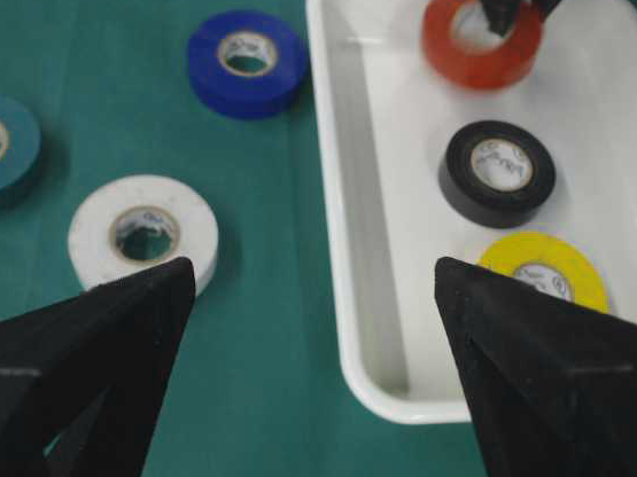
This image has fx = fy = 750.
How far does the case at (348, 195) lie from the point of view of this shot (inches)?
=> Maybe 16.4in.
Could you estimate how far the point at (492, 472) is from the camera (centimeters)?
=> The point at (492, 472) sits about 12.2cm away.
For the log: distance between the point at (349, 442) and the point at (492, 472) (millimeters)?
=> About 249mm, straight-line.
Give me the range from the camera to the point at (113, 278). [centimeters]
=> 37.0cm.
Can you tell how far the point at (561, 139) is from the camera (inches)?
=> Depth: 18.8in.
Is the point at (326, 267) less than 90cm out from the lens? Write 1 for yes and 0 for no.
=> 1
